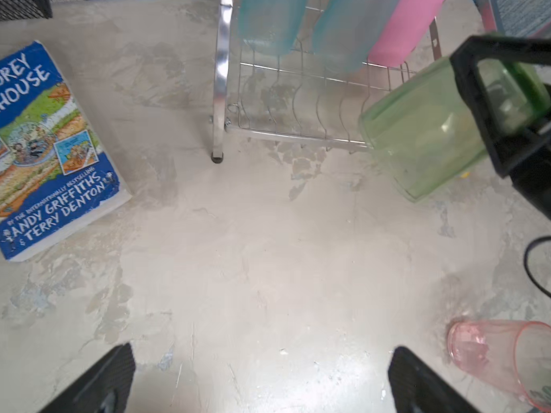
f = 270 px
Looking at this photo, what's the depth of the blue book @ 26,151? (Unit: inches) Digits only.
11
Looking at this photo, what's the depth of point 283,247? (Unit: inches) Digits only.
14
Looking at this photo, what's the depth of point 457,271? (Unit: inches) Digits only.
16
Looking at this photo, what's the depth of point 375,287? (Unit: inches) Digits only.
15
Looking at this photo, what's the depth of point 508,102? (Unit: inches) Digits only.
6
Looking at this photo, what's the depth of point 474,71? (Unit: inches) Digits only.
7
